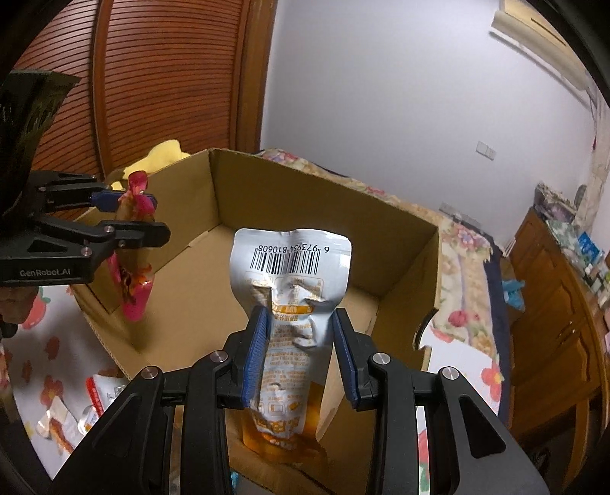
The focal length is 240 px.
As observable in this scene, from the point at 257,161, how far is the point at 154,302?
0.692ft

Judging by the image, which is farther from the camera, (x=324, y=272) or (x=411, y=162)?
(x=411, y=162)

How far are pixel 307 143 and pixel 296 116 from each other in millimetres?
276

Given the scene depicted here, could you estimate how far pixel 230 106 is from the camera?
981mm

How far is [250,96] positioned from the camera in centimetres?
164.7

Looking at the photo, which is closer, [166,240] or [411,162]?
[166,240]

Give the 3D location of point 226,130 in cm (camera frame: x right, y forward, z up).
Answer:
(-37.1, 104.8, 62.3)

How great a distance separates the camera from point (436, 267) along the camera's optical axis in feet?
0.52

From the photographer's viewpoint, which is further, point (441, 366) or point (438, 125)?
point (438, 125)

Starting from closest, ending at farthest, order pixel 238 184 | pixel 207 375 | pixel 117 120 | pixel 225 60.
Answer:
pixel 207 375 < pixel 238 184 < pixel 117 120 < pixel 225 60

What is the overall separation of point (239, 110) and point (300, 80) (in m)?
0.97

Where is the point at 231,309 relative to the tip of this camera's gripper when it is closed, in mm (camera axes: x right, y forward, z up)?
(-77, 120, -28)

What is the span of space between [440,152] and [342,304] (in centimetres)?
175.5

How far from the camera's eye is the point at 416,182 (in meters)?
1.69

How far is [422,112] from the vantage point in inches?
52.36

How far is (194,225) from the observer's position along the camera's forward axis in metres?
0.31

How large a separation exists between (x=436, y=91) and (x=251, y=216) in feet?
5.74

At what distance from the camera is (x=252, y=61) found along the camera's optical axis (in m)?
1.41

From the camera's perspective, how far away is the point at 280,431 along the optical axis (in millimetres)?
113

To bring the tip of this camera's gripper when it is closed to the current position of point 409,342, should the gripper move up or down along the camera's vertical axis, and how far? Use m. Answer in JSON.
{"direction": "down", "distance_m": 0.022}

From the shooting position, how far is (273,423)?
0.11 meters

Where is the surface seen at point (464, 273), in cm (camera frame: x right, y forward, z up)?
(67.6, 78.8, -8.9)

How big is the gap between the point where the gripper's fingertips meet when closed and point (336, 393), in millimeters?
121

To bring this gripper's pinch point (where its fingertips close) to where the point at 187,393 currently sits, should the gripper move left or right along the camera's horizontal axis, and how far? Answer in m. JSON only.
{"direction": "left", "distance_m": 0.036}

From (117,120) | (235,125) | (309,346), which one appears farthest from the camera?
(235,125)

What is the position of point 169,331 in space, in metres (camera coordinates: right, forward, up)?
(-0.140, 0.216, -0.086)

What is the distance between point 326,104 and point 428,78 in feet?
2.83
